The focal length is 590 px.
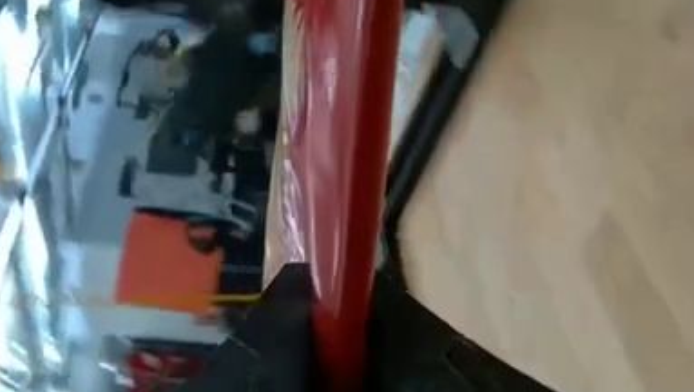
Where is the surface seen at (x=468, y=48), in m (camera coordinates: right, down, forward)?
(0.137, -0.169, 0.688)

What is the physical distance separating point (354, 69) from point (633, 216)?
410mm

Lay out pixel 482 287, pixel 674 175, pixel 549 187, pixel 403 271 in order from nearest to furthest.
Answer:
pixel 674 175 < pixel 549 187 < pixel 482 287 < pixel 403 271

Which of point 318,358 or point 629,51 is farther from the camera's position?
point 629,51

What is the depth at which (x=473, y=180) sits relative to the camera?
67.6cm

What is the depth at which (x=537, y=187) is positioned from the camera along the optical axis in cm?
55.2

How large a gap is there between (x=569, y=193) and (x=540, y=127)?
0.079 m

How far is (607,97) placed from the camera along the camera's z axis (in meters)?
0.474

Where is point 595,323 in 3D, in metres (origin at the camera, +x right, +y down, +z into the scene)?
(0.183, 0.095, 0.460)

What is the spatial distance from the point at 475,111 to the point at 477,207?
0.113 meters

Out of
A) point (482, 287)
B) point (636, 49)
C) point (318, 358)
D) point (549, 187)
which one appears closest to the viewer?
point (318, 358)

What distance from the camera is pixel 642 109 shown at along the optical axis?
437mm

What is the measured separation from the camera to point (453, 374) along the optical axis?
0.215 ft

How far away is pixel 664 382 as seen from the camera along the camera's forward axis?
0.392m

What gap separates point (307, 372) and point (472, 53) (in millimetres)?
663

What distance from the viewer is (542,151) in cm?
55.2

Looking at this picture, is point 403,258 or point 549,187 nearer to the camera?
point 549,187

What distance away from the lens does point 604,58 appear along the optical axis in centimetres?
48.4

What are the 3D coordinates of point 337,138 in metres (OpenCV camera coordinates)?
(-0.002, -0.008, 0.084)

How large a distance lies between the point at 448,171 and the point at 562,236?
0.813 feet

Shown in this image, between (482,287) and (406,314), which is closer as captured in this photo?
(406,314)

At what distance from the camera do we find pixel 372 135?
0.077 metres

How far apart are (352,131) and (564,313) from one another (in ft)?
1.525
